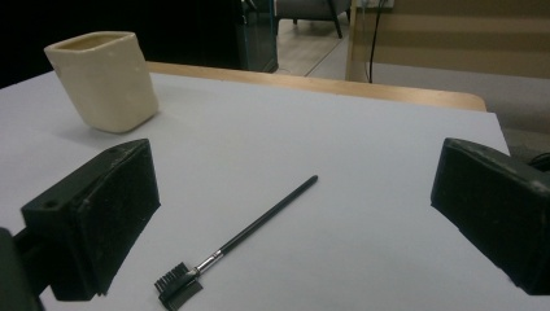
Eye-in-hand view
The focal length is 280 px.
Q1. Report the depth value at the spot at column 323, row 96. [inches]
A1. Approximately 16 inches.

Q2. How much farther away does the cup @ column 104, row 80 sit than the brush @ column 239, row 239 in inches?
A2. Approximately 4 inches.

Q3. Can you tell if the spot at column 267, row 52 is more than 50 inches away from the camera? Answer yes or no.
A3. Yes.

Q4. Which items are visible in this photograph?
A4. A cream cup, a slender black brush with a comb-like head, a white-topped table, two black gripper fingers and part of a chair are visible.

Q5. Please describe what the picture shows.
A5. The picture shows a white tabletop with a wooden edge, on which a thin black brush lies between two dark gripper fingers and a cream cup stands at the upper left.

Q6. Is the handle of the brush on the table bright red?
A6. No, the handle of the brush is black rather than red.

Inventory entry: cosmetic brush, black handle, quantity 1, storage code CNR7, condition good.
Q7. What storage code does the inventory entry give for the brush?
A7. CNR7

